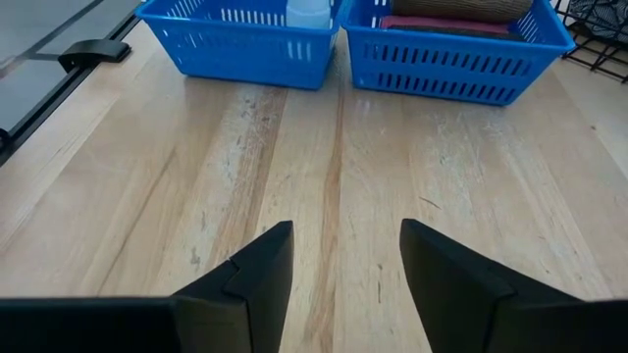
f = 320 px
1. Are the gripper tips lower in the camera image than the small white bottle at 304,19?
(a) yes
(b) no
a
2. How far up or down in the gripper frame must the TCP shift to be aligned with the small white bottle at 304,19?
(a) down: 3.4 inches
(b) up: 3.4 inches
b
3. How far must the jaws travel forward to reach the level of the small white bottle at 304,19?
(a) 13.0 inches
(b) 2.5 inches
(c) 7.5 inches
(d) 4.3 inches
c
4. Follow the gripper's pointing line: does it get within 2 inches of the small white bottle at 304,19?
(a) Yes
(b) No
b
